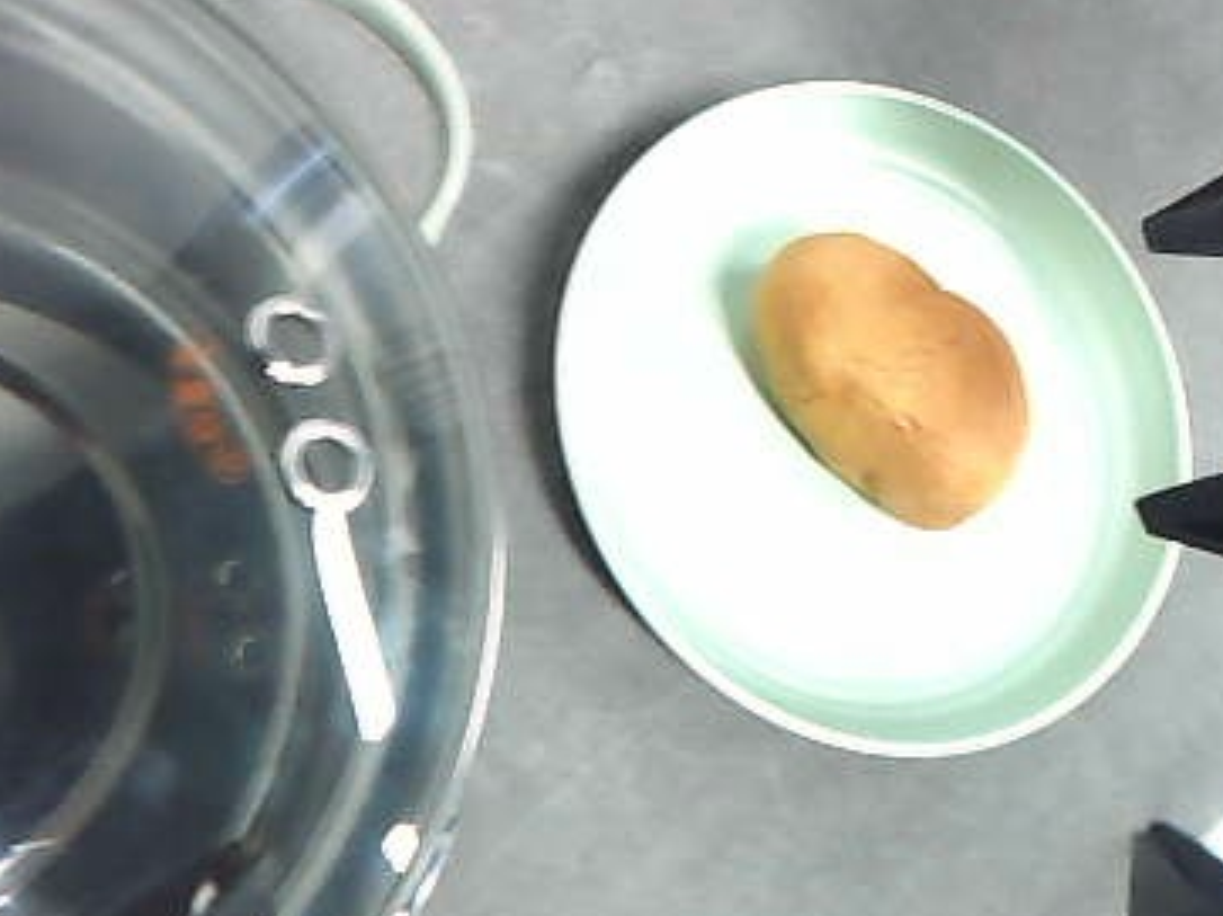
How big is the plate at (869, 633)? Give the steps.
Actual size ≈ 20.3 cm
Opposite edges: (626, 174), (1116, 664)
Size in pixels = √((1116 - 626)² + (664 - 174)²) = 693 px
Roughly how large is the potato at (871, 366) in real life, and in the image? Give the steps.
Actual size ≈ 8.8 cm
Opposite edges: (758, 285), (1011, 466)
Size in pixels = √((1011 - 758)² + (466 - 285)²) = 311 px
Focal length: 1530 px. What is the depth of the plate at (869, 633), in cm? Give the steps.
Distance from the camera = focal length × actual size / size in pixels = 1530 × 20.3 / 693 = 44.8 cm
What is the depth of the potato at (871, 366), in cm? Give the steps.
Distance from the camera = focal length × actual size / size in pixels = 1530 × 8.8 / 311 = 43.3 cm
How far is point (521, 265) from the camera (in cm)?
44.7
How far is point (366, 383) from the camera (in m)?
0.273
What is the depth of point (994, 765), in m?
0.461
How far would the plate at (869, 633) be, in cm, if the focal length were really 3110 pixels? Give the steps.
Distance from the camera = focal length × actual size / size in pixels = 3110 × 20.3 / 693 = 91.1 cm
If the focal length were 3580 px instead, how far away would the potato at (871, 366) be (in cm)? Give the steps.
Distance from the camera = focal length × actual size / size in pixels = 3580 × 8.8 / 311 = 101.3 cm
